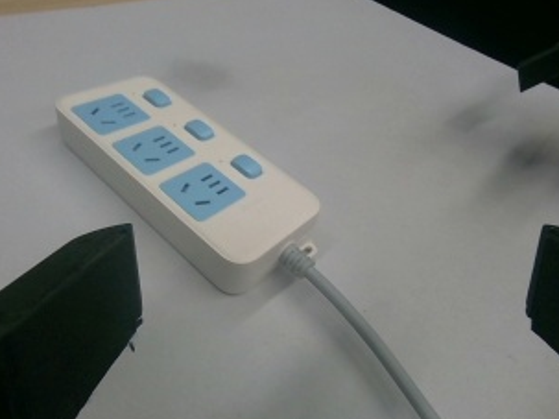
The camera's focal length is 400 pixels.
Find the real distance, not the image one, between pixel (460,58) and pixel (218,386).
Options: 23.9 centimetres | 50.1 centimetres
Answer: 50.1 centimetres
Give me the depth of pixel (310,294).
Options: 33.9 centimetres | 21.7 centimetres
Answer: 21.7 centimetres
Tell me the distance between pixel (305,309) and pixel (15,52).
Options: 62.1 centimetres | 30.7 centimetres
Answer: 30.7 centimetres
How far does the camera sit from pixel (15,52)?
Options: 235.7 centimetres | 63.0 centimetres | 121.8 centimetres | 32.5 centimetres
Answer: 32.5 centimetres
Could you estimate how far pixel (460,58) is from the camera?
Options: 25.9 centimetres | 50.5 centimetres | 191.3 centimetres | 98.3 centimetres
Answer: 50.5 centimetres
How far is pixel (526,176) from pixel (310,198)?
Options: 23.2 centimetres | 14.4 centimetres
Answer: 23.2 centimetres
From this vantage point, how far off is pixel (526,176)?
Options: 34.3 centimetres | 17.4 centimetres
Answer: 34.3 centimetres
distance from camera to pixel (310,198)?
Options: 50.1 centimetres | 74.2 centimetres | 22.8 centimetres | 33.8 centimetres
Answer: 22.8 centimetres
